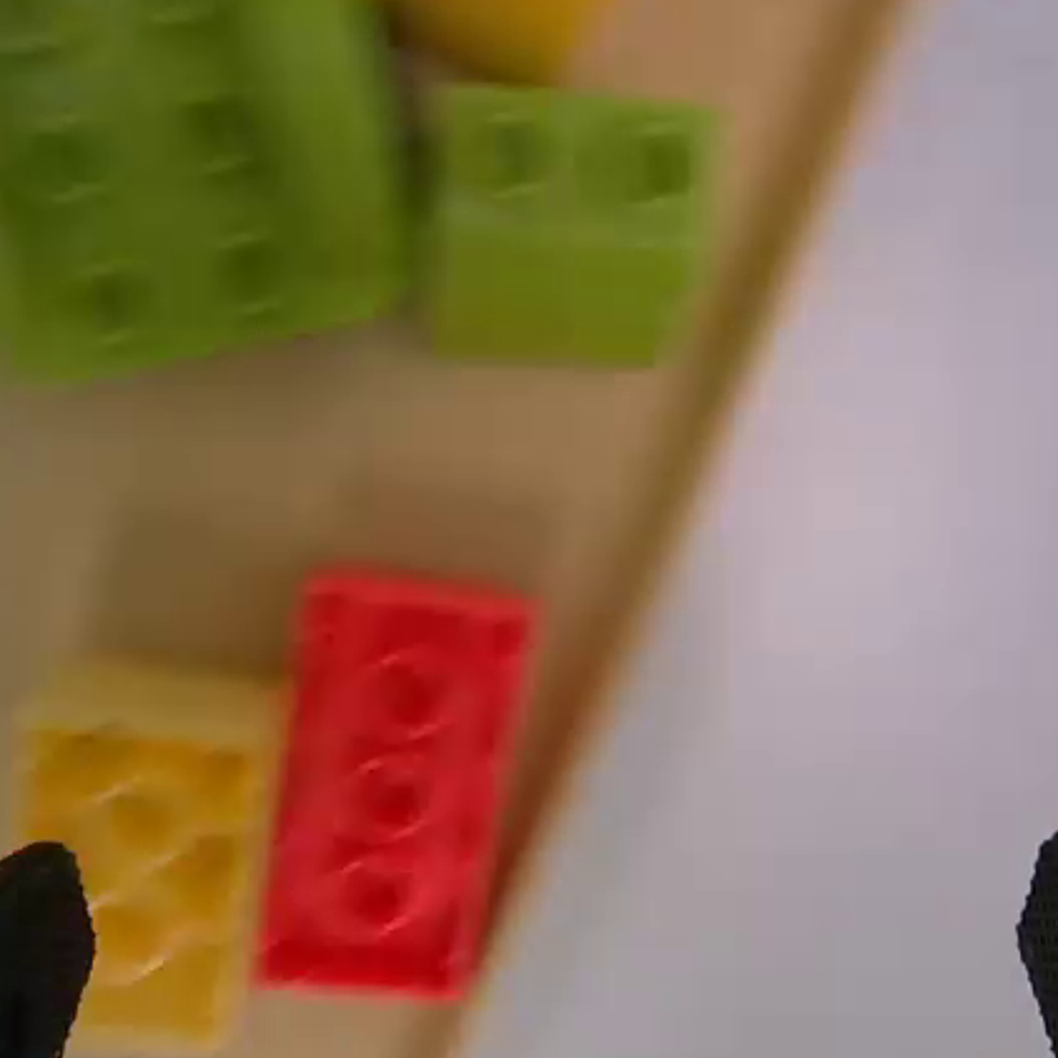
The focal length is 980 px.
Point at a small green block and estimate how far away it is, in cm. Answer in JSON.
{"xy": [572, 231], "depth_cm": 12.0}
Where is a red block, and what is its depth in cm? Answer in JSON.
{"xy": [399, 778], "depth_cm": 14.9}
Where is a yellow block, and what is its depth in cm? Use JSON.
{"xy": [146, 868], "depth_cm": 13.4}
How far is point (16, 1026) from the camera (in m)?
0.083
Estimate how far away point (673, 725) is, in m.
0.165
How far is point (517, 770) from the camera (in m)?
0.162
